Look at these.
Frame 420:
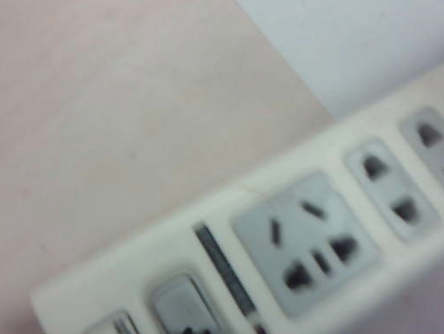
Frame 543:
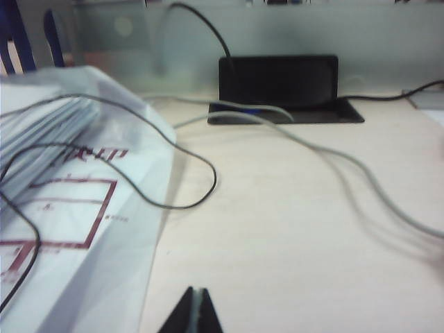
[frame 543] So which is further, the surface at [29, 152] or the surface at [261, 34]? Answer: The surface at [261, 34].
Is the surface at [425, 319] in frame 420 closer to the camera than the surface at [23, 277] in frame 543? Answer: Yes.
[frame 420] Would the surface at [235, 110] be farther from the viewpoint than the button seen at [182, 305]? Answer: Yes.
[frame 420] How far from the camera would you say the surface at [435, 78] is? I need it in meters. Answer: 0.13 metres.
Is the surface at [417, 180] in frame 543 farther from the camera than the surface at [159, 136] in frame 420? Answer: Yes.
